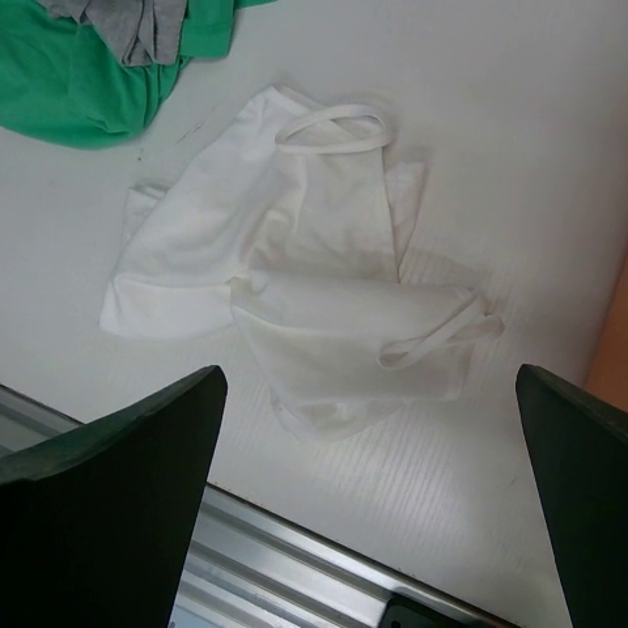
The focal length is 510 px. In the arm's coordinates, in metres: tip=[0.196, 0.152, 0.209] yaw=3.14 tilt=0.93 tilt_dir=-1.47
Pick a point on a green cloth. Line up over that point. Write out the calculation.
Green cloth: at (35, 72)
Spot straight below the gripper: (412, 358)
Gap right in the image ≈ -0.261 m
Gap up in the image ≈ 0.203 m
Image right, in the arm's axes = (cos(yaw), sin(yaw)) = (cos(3.14), sin(3.14)) = (-1.000, 0.002)
Image up, in the arm's axes = (-sin(yaw), cos(yaw)) = (-0.002, -1.000)
Move = gap right × image right + gap up × image up = -0.261 × (-1.000, 0.002) + 0.203 × (-0.002, -1.000) = (0.261, -0.204) m
New position = tip + move = (0.196, 0.152) + (0.261, -0.204) = (0.457, -0.052) m
Distance to move = √(0.261² + (-0.204)²) = 0.331 m
Lined up before moving (within 0.02 m)? 0.331 ≥ 0.02, so no
